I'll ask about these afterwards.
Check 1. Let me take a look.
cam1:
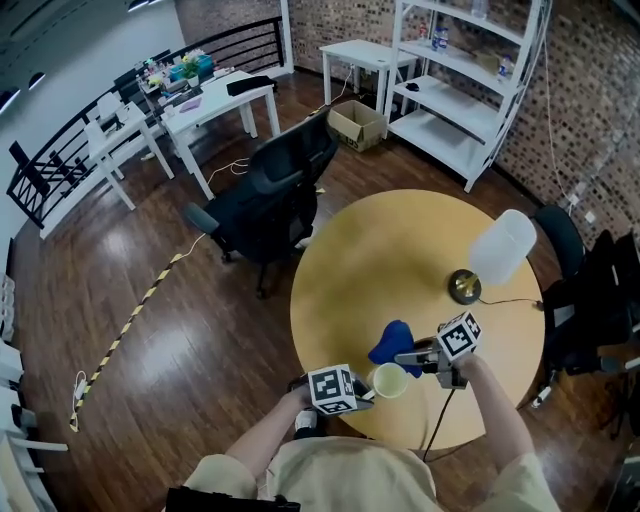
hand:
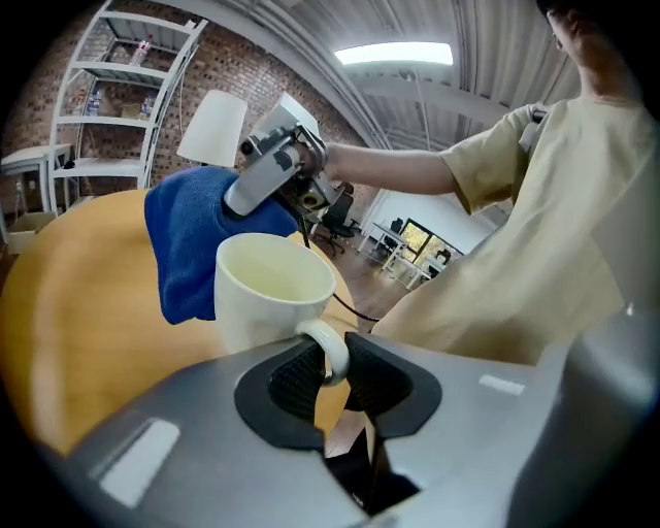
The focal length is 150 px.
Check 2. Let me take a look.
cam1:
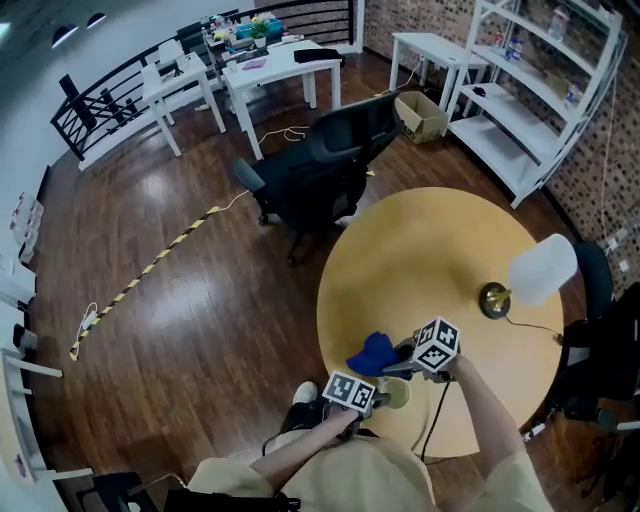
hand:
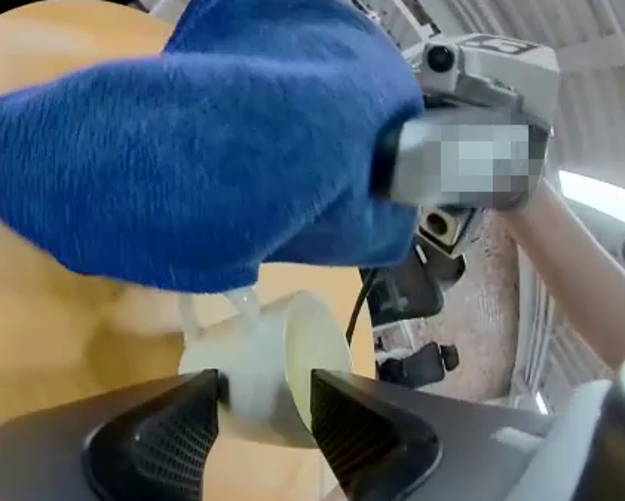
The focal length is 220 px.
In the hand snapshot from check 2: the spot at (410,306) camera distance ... 1048 mm
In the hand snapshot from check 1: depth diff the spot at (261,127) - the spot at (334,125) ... -2285 mm
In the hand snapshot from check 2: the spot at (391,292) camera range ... 1107 mm
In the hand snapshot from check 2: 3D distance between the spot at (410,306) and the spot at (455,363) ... 2071 mm
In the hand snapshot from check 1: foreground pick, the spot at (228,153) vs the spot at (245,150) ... The spot at (245,150)
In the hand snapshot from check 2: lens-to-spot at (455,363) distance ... 2346 mm
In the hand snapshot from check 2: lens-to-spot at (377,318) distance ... 1125 mm
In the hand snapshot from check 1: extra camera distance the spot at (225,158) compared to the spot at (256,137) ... 146 mm
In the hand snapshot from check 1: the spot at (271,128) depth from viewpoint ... 145 mm
